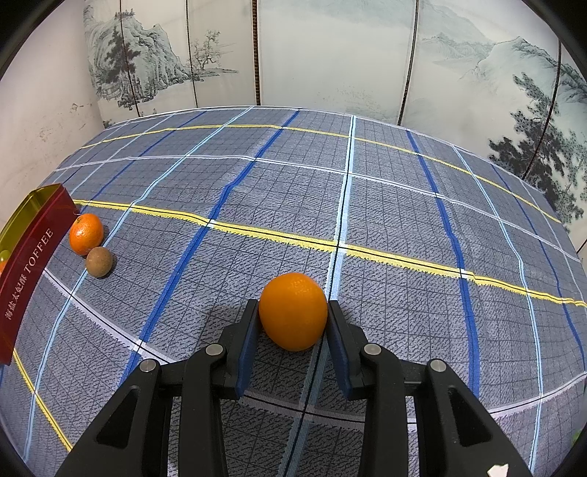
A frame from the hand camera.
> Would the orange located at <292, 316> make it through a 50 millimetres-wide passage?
Yes
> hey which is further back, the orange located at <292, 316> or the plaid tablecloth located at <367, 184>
The plaid tablecloth
